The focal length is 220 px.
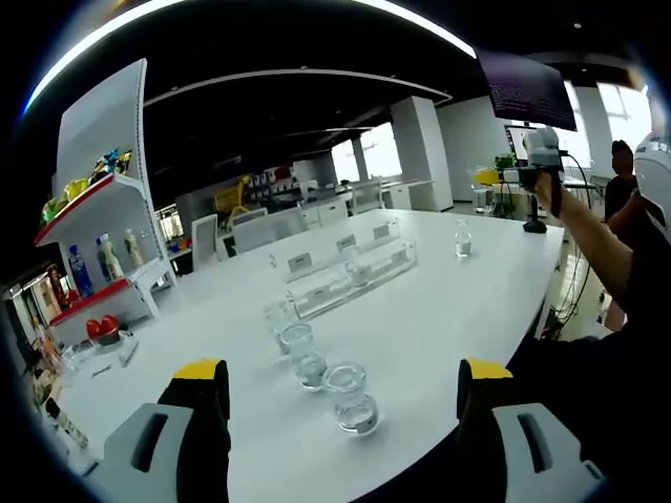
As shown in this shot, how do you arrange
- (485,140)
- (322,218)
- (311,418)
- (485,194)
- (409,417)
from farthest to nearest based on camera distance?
(485,140)
(322,218)
(485,194)
(311,418)
(409,417)

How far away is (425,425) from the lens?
0.166 meters

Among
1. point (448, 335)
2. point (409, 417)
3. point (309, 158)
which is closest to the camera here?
point (409, 417)

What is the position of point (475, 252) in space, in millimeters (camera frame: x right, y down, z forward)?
(387, 1, 531)

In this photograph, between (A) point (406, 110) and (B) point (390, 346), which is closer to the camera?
(B) point (390, 346)

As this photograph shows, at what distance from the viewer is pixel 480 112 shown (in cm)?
344.8

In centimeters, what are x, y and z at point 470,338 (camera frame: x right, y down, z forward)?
(19.9, 12.8, 26.5)

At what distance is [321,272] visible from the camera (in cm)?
47.9

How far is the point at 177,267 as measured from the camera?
2.467 metres

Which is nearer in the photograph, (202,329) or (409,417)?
(409,417)

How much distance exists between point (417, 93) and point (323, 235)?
4426 mm

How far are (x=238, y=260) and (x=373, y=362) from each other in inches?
37.28

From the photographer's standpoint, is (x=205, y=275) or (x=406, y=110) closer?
(x=205, y=275)

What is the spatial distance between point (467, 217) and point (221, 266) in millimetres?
1209

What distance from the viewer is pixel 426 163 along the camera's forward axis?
395.4 centimetres

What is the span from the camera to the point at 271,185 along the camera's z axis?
5.395 meters

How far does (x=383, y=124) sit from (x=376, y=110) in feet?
1.446

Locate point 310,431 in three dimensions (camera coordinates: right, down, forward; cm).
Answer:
(-3.1, 20.5, 19.2)

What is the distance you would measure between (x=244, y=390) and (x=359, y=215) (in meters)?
1.281

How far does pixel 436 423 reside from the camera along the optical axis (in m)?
0.164

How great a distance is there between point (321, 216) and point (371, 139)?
142.07 inches

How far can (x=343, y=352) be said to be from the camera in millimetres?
318

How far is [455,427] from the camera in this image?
0.489 feet
